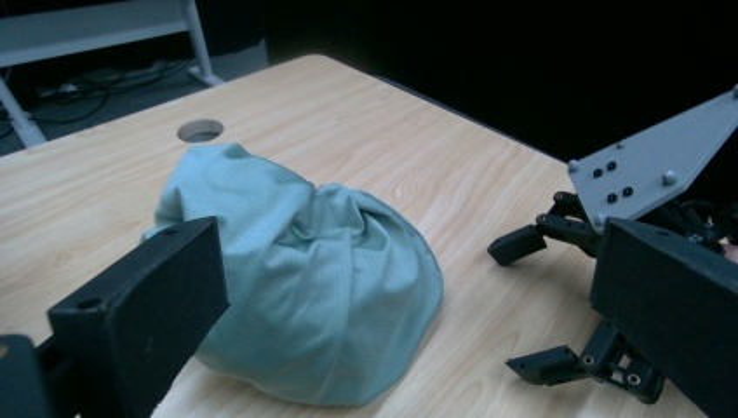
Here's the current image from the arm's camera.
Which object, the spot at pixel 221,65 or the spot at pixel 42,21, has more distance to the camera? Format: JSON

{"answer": "spot at pixel 221,65"}

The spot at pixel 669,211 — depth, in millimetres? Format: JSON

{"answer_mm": 184}

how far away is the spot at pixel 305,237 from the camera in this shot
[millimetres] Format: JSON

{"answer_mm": 205}

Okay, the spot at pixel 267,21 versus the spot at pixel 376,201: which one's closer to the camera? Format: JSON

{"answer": "spot at pixel 376,201"}

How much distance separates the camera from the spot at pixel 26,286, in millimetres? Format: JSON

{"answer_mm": 269}

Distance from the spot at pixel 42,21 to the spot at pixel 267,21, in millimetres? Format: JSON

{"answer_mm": 858}

